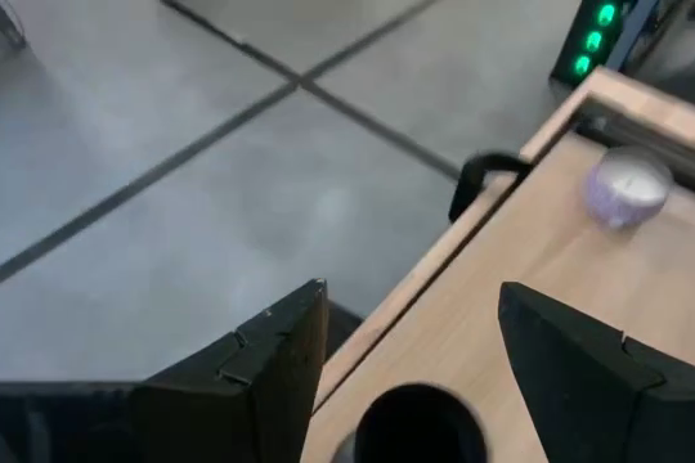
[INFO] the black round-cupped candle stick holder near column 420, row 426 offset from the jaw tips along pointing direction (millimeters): 93
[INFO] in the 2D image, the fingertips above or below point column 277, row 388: above
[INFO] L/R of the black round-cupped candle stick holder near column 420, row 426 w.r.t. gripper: right
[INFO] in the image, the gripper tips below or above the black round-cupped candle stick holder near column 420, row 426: above
